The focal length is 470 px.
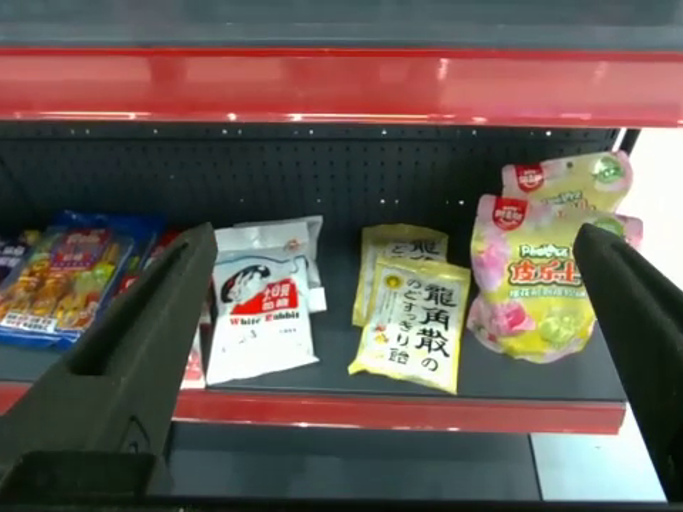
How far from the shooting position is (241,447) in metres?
0.96

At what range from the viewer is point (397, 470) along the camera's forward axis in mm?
916

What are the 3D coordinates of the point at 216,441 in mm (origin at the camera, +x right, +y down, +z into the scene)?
(-251, 378, 972)

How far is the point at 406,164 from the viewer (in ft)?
2.24

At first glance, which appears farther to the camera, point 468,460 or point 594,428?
point 468,460

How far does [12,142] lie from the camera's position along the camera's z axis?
708 mm

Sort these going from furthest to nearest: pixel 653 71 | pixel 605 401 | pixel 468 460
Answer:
pixel 468 460 → pixel 605 401 → pixel 653 71

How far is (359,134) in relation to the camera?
25.75 inches

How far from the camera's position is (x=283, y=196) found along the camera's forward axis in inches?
29.10

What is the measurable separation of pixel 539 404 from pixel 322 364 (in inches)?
10.63

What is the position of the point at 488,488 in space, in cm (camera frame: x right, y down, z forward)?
(28.0, 44.0, 88.6)

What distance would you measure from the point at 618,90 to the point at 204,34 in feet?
0.78

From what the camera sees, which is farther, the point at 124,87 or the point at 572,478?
the point at 572,478

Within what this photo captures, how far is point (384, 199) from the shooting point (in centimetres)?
73.0

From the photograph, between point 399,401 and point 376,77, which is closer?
point 376,77

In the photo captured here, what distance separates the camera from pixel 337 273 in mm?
713

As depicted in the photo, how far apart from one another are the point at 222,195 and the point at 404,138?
0.974 feet

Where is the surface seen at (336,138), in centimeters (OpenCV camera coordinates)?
(-0.5, -16.4, 66.2)

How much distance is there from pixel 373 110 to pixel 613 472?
3.611ft

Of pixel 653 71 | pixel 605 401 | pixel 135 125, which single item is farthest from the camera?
pixel 135 125

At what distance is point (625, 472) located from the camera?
40.05 inches

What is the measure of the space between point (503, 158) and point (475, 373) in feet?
0.99

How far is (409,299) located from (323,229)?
210 millimetres
